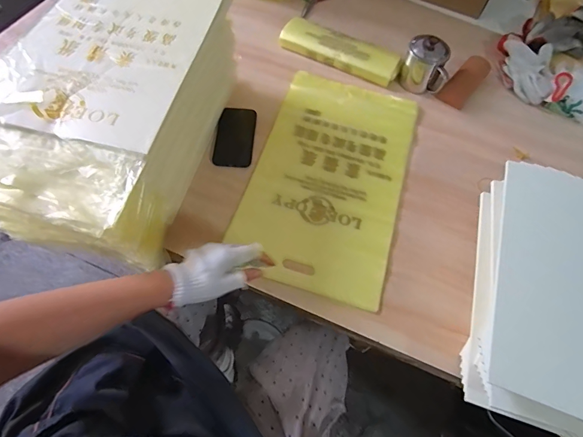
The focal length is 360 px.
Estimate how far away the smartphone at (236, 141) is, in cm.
79.5
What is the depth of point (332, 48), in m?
0.899
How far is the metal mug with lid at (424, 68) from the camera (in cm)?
86.8
